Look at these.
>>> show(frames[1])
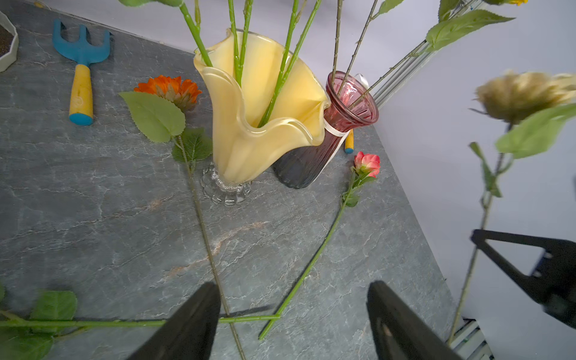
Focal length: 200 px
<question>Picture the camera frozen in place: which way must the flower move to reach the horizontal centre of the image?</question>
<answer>right</answer>
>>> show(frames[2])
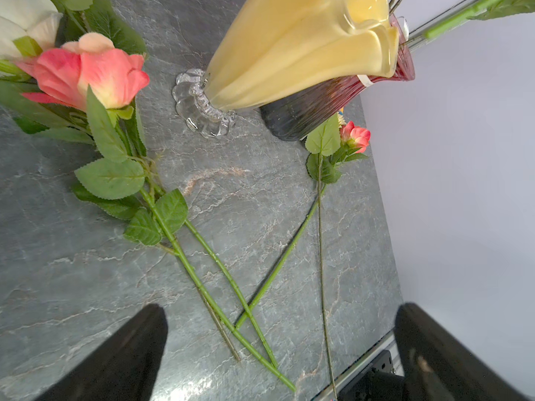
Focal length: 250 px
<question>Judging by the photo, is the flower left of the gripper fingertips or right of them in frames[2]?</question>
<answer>left</answer>
